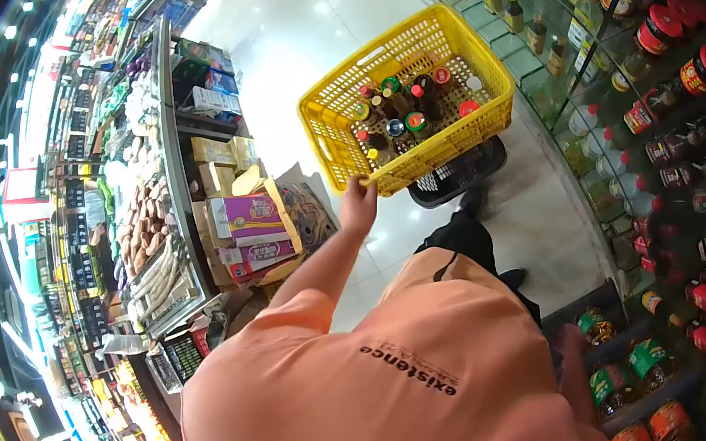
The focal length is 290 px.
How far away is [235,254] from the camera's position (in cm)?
129.0

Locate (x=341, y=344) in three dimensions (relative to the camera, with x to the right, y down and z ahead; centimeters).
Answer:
(-1.3, 11.0, 24.7)

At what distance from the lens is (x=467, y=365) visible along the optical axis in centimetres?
24.4

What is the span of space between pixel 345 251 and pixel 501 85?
602 millimetres

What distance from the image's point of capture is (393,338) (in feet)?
0.841

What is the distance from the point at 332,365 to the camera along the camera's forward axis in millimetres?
216

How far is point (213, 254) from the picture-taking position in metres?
1.276

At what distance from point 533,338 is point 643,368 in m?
0.667

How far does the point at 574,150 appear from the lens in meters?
0.923

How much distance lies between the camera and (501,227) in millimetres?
1374

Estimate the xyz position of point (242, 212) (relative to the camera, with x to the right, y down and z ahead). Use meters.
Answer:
(-0.547, -0.044, 1.376)

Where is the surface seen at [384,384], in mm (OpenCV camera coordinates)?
(21, 128, 203)

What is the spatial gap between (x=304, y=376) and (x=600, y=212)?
1228 mm

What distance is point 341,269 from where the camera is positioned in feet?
1.745

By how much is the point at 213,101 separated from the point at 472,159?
199.2 centimetres

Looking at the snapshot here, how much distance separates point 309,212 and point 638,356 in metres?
1.670

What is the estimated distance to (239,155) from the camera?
1961 millimetres

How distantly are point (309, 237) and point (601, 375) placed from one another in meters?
1.443
